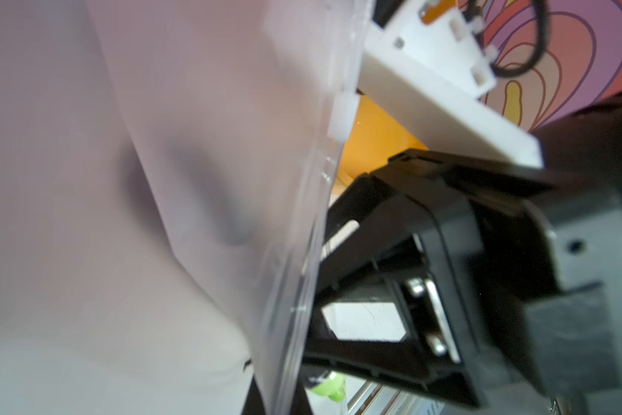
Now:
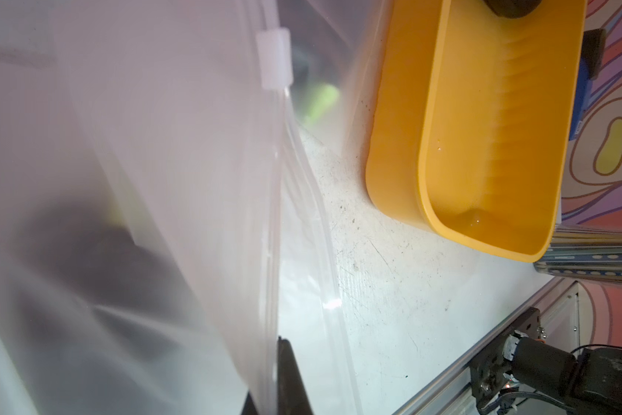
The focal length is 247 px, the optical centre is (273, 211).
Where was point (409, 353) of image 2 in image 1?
[367, 323]
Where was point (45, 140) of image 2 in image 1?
out of view
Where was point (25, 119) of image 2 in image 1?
out of view
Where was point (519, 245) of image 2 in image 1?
hidden
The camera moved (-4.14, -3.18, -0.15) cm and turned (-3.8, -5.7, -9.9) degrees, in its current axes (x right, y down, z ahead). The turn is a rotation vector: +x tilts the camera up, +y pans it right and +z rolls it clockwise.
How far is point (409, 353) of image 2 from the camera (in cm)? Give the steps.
Same point in image 1: (367, 323)
Lens distortion: small, but non-square pixels can throw off triangulation
Estimated depth ≈ 29.0 cm
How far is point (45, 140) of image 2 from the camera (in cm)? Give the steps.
Same point in image 1: out of view, so can't triangulate
Estimated depth ≈ 13.3 cm
